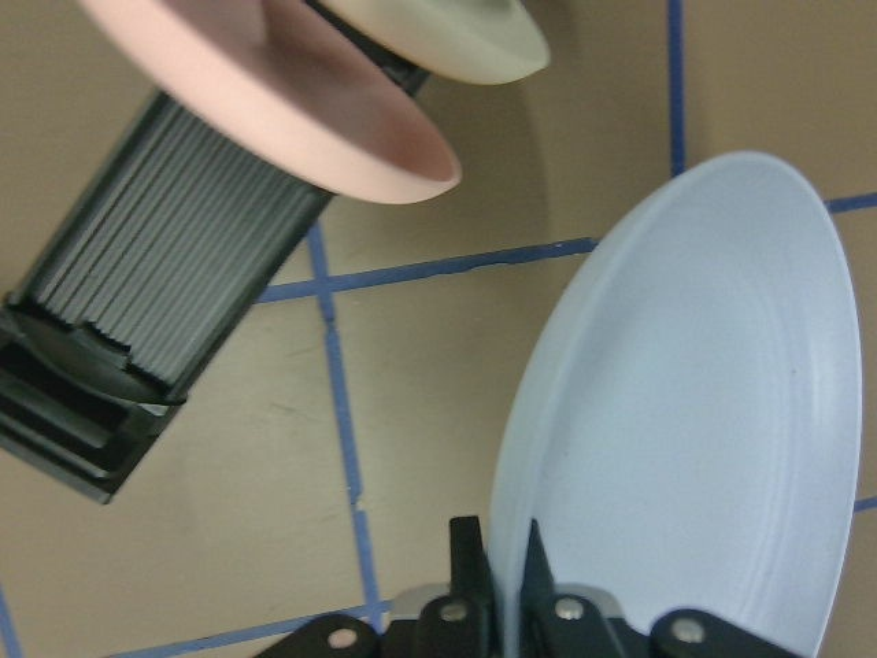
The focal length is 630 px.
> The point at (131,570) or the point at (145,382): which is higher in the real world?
the point at (145,382)
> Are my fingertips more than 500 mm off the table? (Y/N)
N
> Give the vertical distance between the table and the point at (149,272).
approx. 137 mm
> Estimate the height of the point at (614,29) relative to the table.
approx. 0 mm
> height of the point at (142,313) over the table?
approx. 137 mm
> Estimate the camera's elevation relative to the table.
approx. 395 mm
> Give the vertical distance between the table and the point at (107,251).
approx. 137 mm
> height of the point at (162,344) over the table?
approx. 137 mm
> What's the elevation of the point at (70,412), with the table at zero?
approx. 131 mm
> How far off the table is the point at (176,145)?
approx. 139 mm
